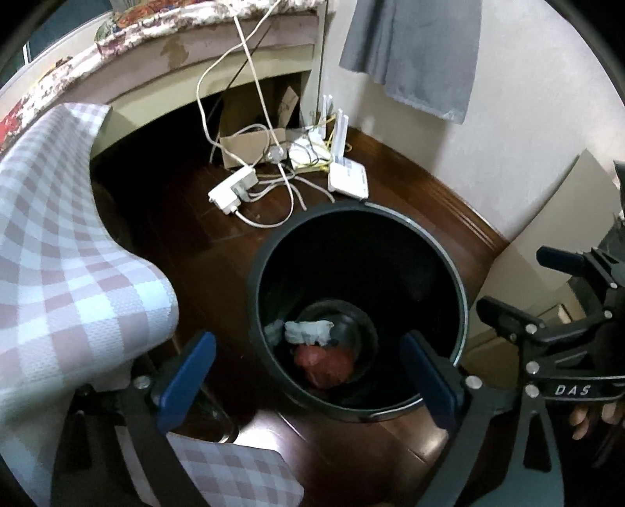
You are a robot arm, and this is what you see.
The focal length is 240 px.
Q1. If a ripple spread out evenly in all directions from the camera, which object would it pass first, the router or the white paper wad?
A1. The white paper wad

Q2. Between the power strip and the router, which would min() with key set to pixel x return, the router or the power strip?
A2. The power strip

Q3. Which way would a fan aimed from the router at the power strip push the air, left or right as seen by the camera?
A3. Left

